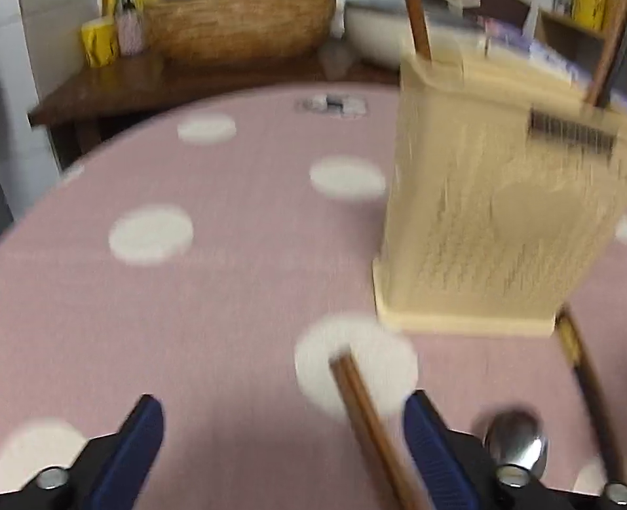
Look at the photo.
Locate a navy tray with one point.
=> I don't see a navy tray.
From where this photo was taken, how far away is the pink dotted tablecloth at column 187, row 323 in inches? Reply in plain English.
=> Close to 9.5 inches.
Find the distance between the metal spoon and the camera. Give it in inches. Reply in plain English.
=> Estimated at 6.6 inches.
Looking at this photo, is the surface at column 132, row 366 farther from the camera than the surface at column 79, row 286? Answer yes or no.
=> no
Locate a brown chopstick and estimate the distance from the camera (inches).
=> column 390, row 472, 6.9 inches
